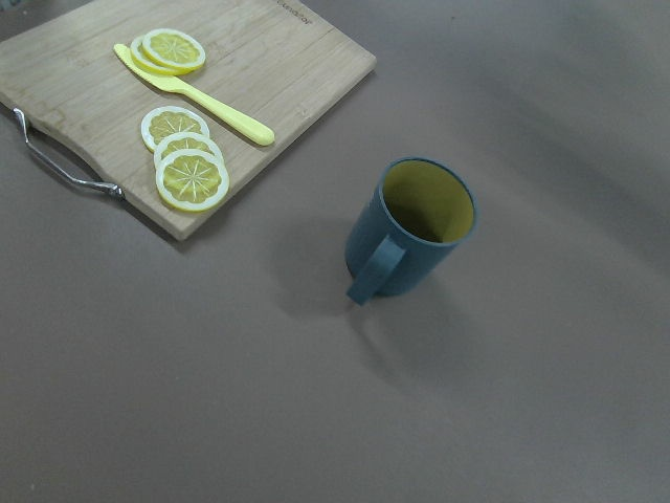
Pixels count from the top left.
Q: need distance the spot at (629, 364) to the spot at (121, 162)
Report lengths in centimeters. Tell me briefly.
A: The spot at (629, 364) and the spot at (121, 162) sit about 50.3 cm from each other.
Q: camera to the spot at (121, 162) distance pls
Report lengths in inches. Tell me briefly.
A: The distance between the lens and the spot at (121, 162) is 15.6 in.
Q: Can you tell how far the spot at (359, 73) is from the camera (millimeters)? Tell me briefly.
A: Looking through the camera, the spot at (359, 73) is about 547 mm away.
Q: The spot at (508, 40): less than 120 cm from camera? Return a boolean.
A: true
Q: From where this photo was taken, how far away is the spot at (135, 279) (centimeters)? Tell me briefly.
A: The spot at (135, 279) sits 37.1 cm from the camera.
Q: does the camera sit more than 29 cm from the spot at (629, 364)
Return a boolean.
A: true
